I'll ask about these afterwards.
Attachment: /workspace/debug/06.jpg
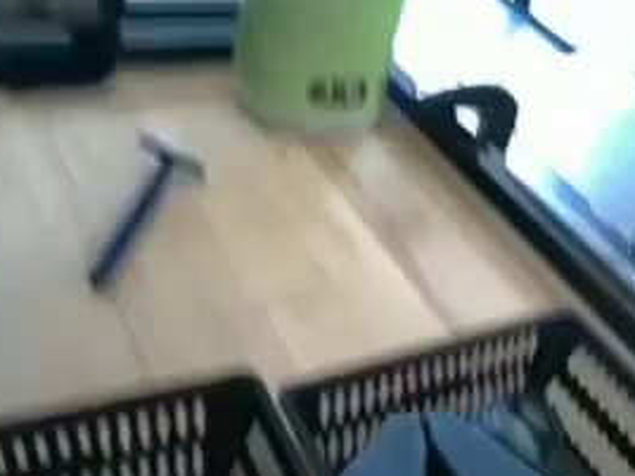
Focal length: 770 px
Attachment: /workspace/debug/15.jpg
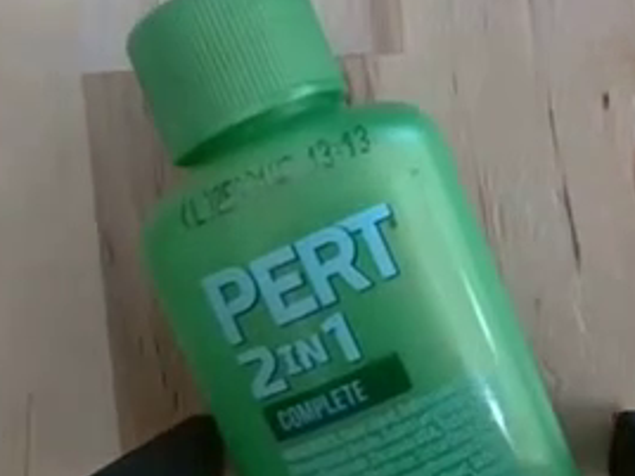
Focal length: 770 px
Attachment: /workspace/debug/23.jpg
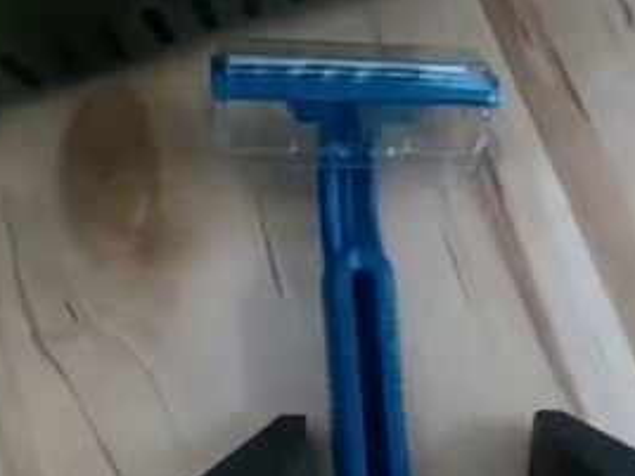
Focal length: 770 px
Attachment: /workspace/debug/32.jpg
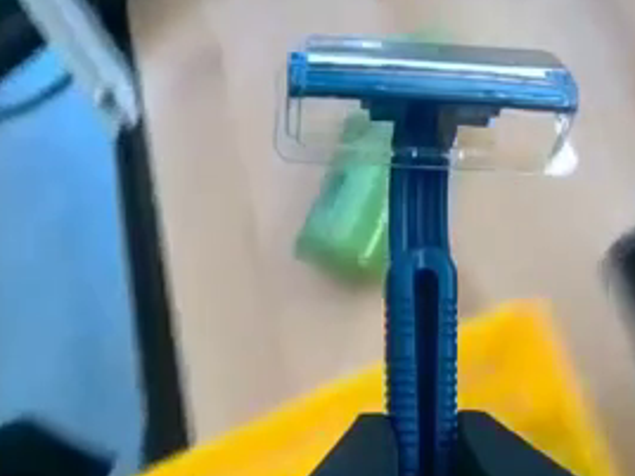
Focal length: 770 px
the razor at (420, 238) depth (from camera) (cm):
10.5
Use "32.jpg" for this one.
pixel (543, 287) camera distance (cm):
25.5
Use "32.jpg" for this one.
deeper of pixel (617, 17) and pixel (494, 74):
pixel (617, 17)
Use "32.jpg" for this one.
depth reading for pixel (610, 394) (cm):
22.8
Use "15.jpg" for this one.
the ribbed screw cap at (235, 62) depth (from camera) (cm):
8.5
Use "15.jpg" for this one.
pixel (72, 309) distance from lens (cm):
11.0
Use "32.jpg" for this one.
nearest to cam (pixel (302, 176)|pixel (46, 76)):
pixel (302, 176)
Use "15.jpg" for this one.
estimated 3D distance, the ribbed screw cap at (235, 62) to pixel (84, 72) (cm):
3.3
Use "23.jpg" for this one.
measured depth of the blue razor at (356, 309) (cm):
10.9
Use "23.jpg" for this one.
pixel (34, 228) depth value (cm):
12.1
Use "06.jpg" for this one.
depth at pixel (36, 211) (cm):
40.8
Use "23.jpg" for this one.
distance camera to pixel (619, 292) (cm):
11.1
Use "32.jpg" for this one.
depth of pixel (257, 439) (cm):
22.3
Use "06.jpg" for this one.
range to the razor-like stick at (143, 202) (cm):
42.0
